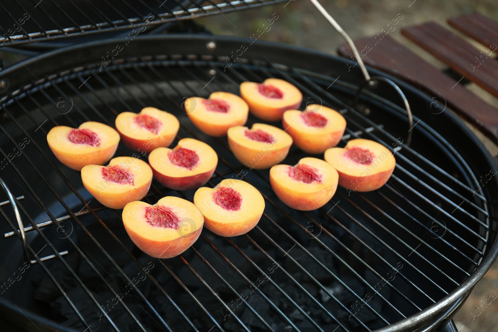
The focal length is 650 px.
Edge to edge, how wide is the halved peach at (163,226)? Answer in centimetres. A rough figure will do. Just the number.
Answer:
7
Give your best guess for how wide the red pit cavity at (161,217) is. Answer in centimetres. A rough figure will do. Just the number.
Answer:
2
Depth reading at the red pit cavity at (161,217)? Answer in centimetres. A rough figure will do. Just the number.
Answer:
60
